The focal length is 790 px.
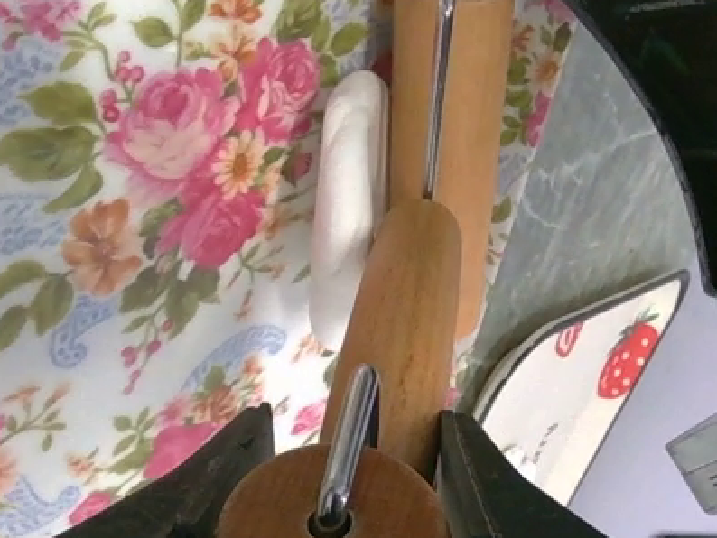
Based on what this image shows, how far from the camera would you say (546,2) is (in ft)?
0.858

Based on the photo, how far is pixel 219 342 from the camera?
23.3 cm

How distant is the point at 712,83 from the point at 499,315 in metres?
0.189

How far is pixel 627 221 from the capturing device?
451 millimetres

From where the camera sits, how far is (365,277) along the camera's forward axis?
0.182m

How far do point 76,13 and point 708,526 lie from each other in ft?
2.116

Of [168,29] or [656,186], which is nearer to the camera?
[168,29]

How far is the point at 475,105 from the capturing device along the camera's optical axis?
20.8cm

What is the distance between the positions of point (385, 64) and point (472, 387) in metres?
0.220

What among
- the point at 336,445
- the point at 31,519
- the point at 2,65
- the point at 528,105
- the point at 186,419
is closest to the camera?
the point at 336,445

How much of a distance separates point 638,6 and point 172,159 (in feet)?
0.451

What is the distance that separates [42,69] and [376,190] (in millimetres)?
95

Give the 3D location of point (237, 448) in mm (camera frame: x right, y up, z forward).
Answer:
(-19, -28, 119)

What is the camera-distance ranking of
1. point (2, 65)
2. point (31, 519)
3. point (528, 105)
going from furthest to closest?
point (528, 105)
point (31, 519)
point (2, 65)

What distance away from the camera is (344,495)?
0.323 feet

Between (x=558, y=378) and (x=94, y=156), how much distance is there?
38.6 cm

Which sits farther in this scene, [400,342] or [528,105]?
[528,105]

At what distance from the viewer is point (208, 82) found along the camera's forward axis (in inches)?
7.23

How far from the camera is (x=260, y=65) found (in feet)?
0.629

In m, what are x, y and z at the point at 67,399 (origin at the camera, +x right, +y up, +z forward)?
(-0.074, -0.034, 0.200)

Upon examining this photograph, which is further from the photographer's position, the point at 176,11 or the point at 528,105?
the point at 528,105

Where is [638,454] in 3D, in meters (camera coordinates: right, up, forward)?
(0.244, -0.161, 0.662)

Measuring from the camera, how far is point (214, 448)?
0.119m
